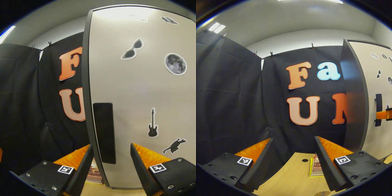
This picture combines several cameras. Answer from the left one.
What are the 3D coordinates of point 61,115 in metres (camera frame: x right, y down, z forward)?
(-0.293, 0.154, 0.687)

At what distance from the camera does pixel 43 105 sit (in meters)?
0.709

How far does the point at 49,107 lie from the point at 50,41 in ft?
2.555

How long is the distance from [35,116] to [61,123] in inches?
12.33

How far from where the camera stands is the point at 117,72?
165mm

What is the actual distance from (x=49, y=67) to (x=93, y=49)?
71.8 cm

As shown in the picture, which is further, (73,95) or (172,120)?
(73,95)

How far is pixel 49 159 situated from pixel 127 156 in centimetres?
111.8

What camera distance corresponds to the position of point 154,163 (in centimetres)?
6.4

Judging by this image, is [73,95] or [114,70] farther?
[73,95]

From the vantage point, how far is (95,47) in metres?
0.174

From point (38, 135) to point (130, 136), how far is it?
100.3cm

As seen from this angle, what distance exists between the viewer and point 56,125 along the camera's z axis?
28.04 inches

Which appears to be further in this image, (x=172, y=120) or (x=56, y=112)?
(x=56, y=112)

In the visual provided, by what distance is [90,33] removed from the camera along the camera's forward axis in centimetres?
17.2

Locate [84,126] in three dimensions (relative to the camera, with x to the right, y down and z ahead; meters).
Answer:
(-0.110, 0.245, 0.672)

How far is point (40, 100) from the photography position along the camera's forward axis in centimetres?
71.9

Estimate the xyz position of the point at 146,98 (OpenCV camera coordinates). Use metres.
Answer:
(0.087, -0.001, 0.150)

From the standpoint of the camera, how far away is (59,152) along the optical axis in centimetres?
81.8

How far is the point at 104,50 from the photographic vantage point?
6.62 inches

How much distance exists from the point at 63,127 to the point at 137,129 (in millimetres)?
685
